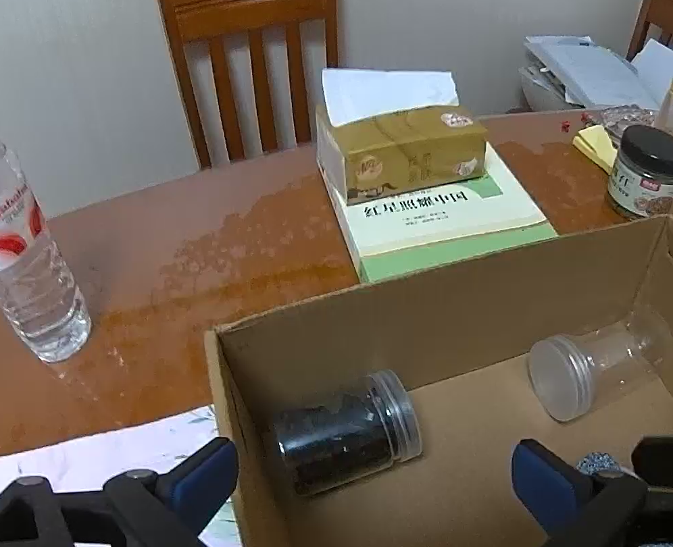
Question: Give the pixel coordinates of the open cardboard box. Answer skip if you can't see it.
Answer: (449,292)

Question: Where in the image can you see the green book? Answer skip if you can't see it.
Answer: (449,224)

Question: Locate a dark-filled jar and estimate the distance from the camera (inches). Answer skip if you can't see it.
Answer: (344,444), 10in

